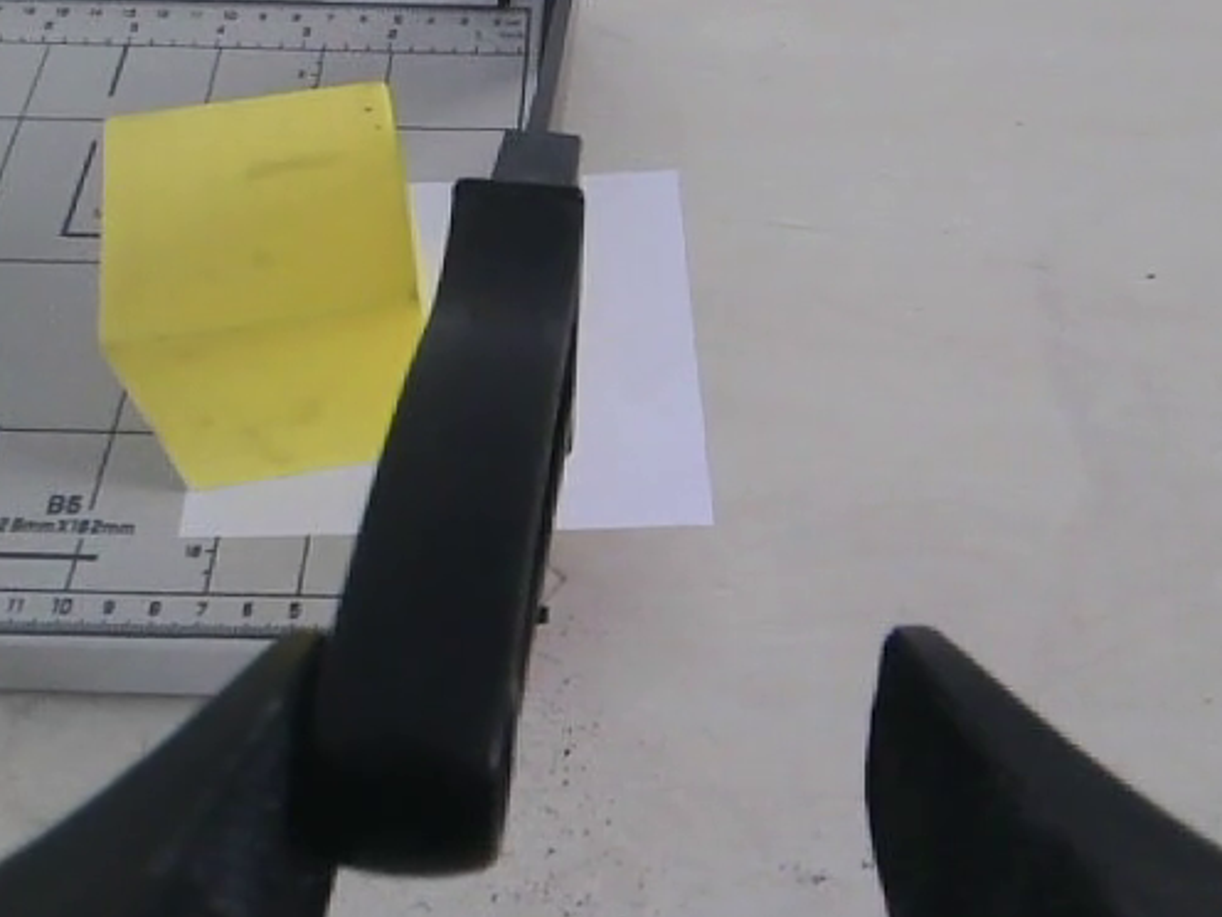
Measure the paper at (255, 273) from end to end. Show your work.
Actual size ≈ 8.2 cm
Edge pixels: (231, 103), (284, 474)
Apparent size = √((284 − 231)² + (474 − 103)²) = 375 px
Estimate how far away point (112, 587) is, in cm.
26.7
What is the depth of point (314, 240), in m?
0.24
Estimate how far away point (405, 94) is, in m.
0.35
